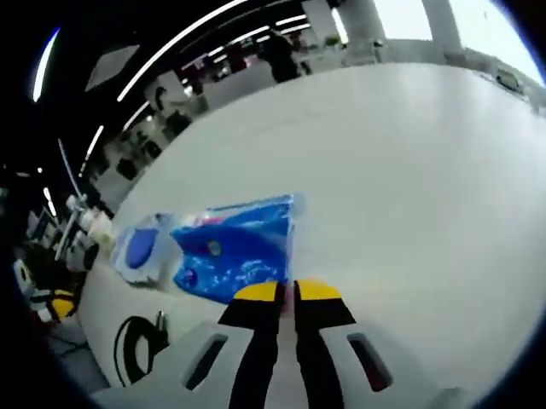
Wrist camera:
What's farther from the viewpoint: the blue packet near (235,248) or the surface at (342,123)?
surface at (342,123)
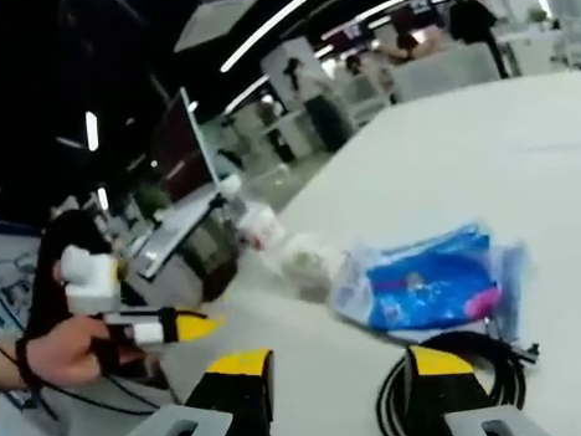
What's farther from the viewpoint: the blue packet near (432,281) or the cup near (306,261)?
cup
